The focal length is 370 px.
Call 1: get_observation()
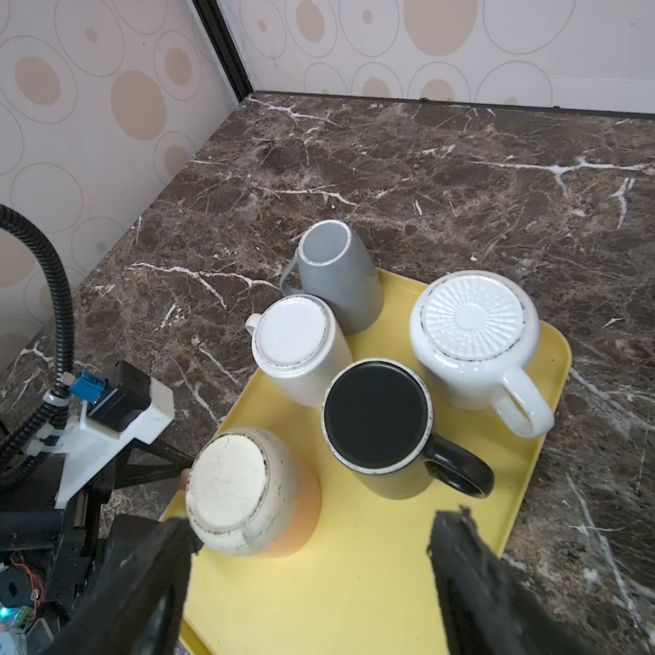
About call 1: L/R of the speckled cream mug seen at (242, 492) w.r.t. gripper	left
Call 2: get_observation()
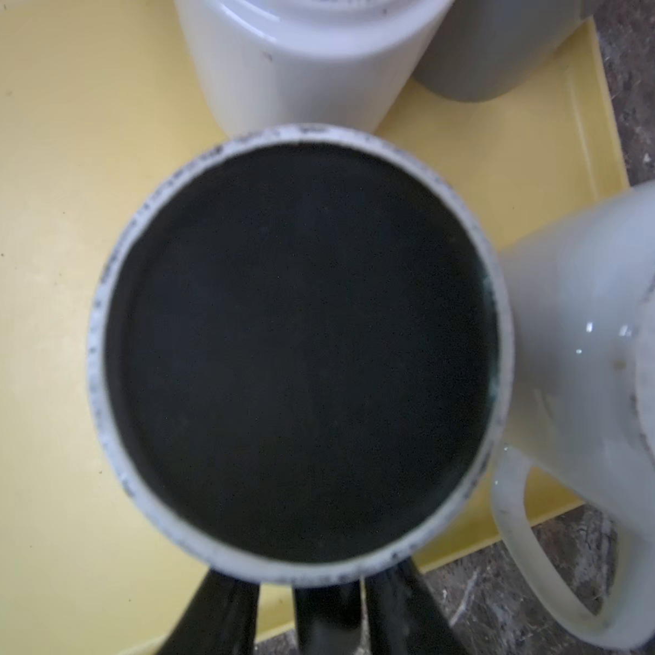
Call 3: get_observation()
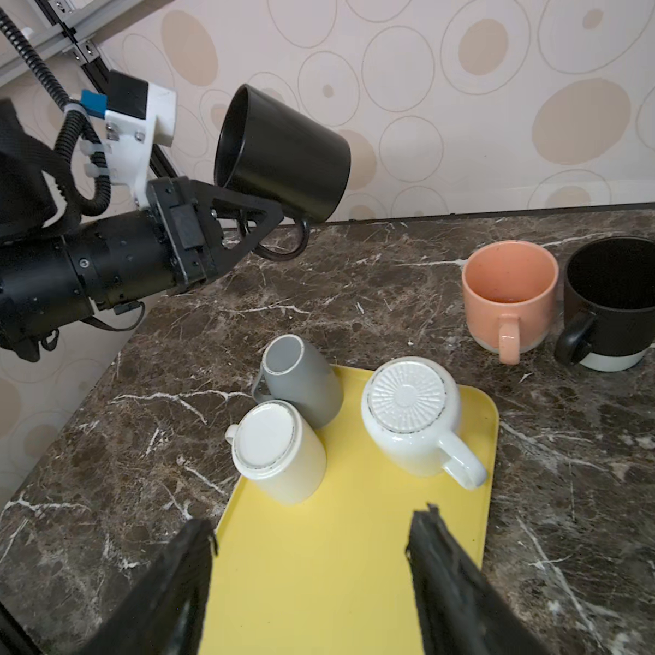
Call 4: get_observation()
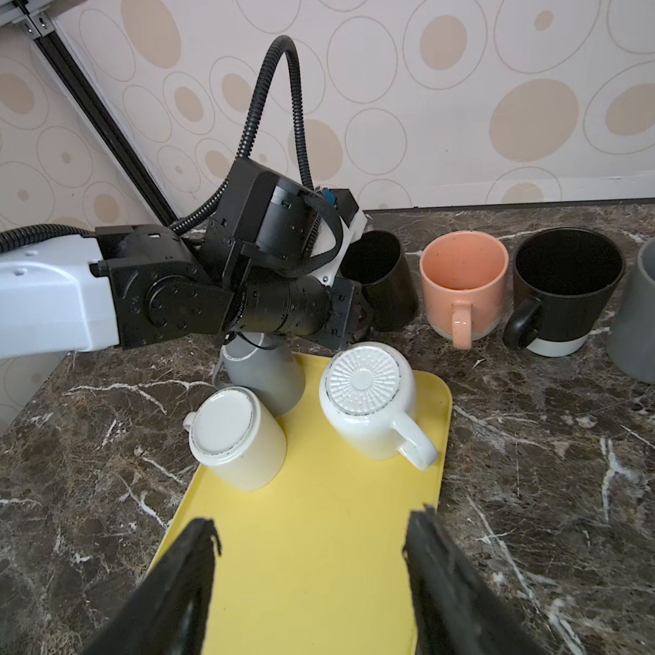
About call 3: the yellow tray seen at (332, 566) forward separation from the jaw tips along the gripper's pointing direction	16.0cm
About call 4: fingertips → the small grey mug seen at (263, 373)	31.7cm
